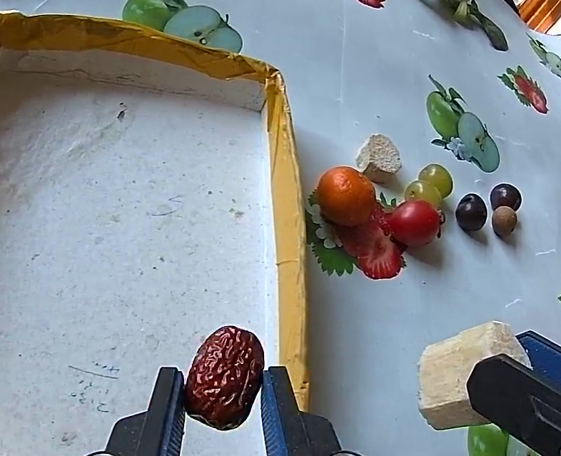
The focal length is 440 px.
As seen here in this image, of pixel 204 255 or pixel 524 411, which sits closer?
pixel 524 411

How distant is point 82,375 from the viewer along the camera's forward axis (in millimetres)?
167

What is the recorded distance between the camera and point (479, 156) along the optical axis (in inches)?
14.26

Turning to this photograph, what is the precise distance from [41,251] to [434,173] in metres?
0.254

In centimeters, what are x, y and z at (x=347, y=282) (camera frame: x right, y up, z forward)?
(3.8, -3.0, 24.6)

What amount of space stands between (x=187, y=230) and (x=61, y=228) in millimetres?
64

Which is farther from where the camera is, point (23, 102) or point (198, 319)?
point (23, 102)

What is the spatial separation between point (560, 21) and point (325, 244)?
221.9 cm

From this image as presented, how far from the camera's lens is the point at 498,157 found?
37.8 centimetres

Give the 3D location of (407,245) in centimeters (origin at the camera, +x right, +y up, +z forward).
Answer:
(8.3, -1.0, 27.9)

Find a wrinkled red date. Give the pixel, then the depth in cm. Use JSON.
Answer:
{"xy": [225, 386], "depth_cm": 10.9}

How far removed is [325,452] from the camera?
8.3 centimetres

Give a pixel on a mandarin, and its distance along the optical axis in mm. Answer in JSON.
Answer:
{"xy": [345, 196], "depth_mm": 243}

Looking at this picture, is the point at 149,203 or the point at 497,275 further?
the point at 497,275

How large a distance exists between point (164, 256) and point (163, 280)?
0.041 ft

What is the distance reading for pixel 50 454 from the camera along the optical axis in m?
0.144

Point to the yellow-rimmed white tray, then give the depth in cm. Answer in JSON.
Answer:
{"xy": [284, 169], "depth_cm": 22.5}

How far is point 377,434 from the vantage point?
0.204 m

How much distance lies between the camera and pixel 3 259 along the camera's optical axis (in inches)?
6.96

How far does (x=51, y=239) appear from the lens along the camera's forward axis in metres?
0.191

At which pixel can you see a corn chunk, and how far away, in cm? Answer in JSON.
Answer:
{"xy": [380, 158], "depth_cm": 28.9}

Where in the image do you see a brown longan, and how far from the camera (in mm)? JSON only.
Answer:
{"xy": [504, 223], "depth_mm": 313}
